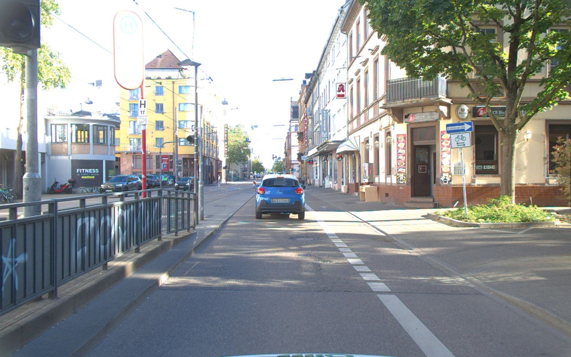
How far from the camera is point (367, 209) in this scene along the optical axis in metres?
20.4

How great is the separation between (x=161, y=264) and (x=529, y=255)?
6.62m

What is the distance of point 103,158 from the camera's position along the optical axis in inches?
1749

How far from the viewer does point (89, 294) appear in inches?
208

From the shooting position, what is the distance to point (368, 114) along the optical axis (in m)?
28.1

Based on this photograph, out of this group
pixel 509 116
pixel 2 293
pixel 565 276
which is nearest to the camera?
pixel 2 293

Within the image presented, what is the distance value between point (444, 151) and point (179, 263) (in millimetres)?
14752

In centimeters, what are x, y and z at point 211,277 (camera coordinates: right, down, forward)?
(-119, 146, 724)

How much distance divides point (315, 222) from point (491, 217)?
535 centimetres

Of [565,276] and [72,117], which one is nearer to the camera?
[565,276]

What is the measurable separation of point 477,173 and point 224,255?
46.4ft

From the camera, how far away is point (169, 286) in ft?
21.8

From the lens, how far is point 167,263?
780 centimetres

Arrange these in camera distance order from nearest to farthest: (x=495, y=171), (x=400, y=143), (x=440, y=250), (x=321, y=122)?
(x=440, y=250) < (x=495, y=171) < (x=400, y=143) < (x=321, y=122)

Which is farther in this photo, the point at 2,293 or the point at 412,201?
the point at 412,201

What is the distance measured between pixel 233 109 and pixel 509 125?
1938 centimetres

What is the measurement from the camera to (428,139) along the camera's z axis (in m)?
20.6

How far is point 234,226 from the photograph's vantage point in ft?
47.3

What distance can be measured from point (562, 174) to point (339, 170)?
33200 mm

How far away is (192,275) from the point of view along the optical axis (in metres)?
7.30

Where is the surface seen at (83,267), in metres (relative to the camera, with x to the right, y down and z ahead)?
(-2.37, 1.01, 5.51)

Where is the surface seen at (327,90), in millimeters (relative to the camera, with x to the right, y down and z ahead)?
(3837, -8306, 49317)

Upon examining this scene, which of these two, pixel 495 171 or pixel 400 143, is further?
pixel 400 143
